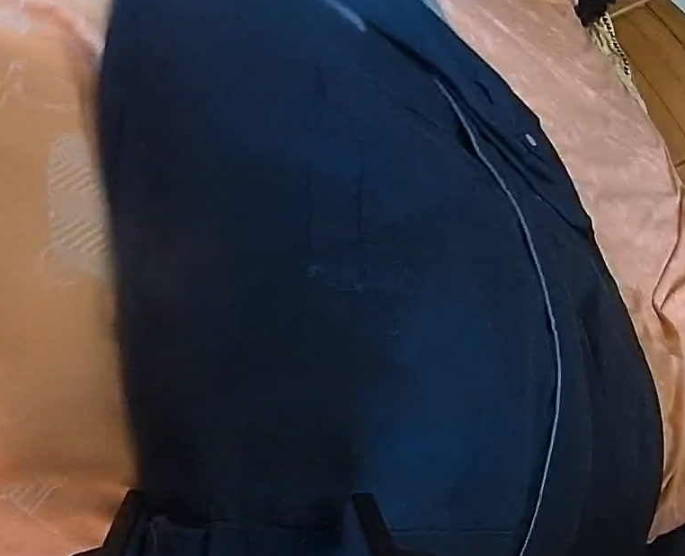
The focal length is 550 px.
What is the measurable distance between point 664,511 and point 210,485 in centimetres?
50.8

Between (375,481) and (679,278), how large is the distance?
0.957 metres

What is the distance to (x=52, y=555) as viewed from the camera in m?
0.098

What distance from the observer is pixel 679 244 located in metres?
0.931

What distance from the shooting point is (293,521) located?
0.124 meters

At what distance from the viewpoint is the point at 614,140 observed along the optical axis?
101.7 cm

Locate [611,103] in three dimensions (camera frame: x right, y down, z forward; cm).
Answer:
(63.4, -42.3, 114.4)

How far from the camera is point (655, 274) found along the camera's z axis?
85.0cm

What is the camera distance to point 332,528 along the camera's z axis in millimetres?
129

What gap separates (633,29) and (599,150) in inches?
40.37

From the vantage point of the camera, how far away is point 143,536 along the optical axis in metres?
0.098

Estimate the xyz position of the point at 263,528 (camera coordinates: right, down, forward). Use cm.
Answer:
(-1.8, 5.9, 11.9)

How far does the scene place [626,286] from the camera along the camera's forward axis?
650 mm

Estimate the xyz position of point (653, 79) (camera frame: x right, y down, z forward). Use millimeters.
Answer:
(985, -652, 1464)

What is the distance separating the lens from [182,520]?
0.366 feet
